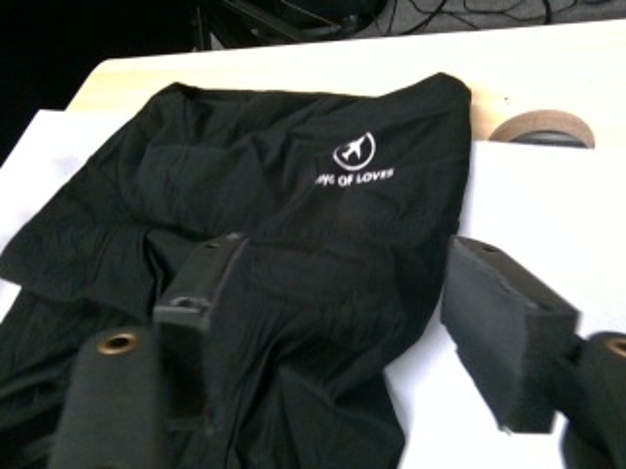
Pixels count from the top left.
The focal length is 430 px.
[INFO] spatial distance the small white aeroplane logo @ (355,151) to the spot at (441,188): 5.5 centimeters
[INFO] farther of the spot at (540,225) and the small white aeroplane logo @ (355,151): the small white aeroplane logo @ (355,151)
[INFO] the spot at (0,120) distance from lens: 95.8 centimeters
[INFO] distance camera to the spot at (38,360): 28.9 centimeters
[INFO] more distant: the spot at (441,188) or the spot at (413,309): the spot at (441,188)
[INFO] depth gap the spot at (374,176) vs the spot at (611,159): 4.3 centimeters
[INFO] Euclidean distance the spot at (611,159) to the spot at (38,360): 35.5 centimeters
